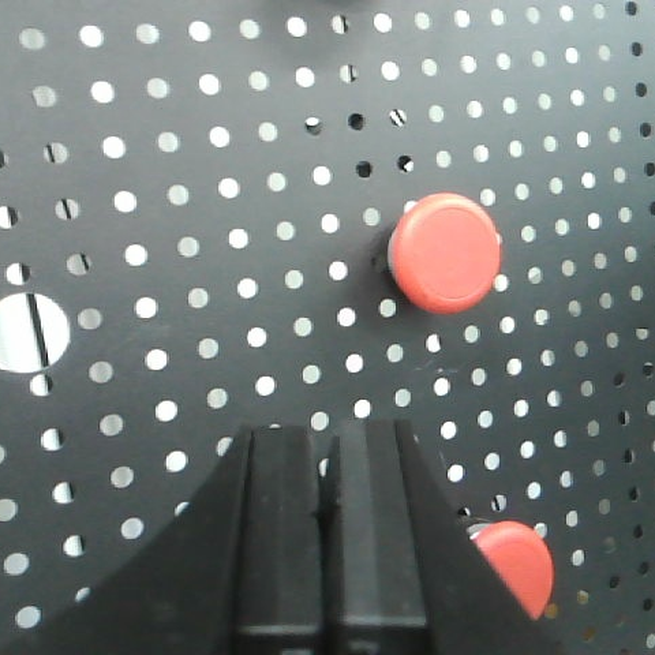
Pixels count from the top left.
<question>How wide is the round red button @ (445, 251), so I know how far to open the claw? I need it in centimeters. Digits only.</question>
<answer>3.8</answer>
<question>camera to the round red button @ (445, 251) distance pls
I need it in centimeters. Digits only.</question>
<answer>21.7</answer>
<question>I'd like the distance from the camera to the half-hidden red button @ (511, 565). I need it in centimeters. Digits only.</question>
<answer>22.8</answer>
